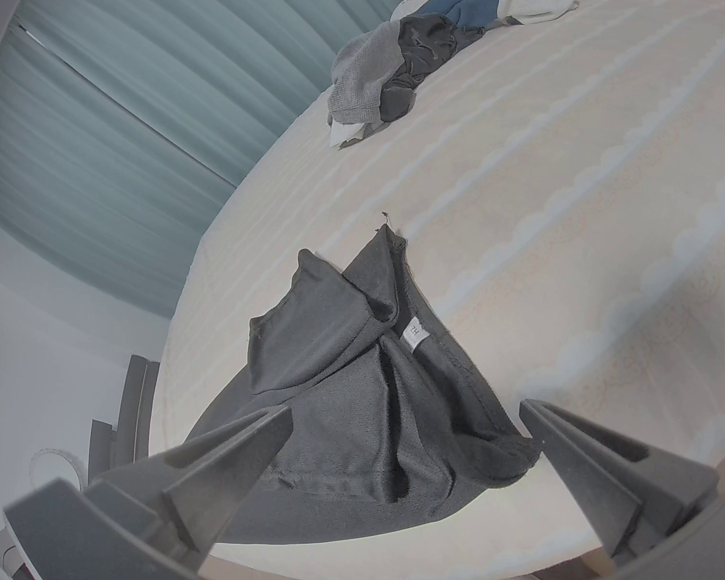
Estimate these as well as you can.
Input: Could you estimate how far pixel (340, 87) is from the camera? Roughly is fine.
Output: 30 centimeters
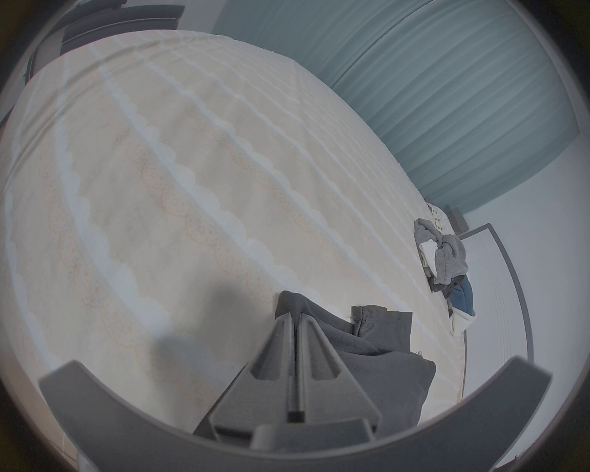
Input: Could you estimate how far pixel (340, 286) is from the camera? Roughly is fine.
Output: 15 centimeters
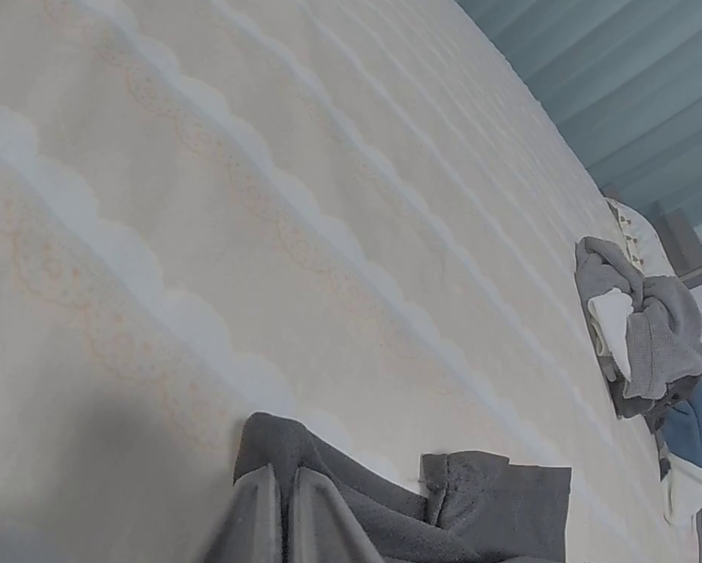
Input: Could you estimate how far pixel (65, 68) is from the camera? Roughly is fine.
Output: 11 centimeters
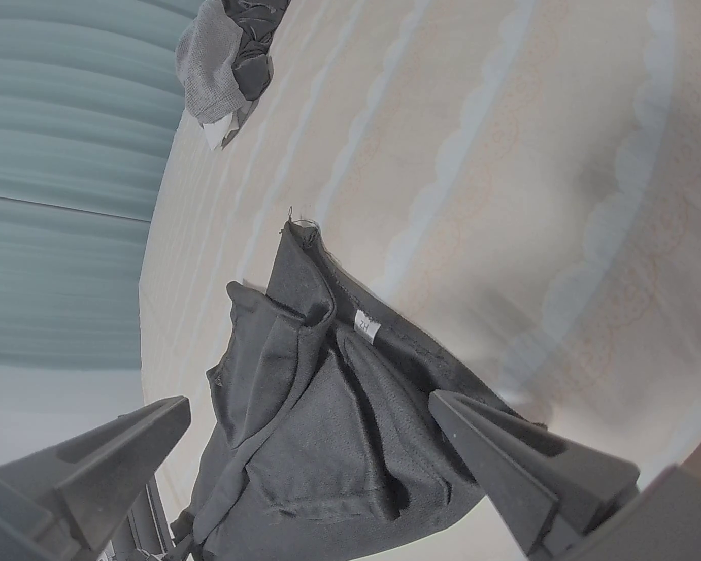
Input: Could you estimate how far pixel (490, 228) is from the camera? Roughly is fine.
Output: 11 centimeters
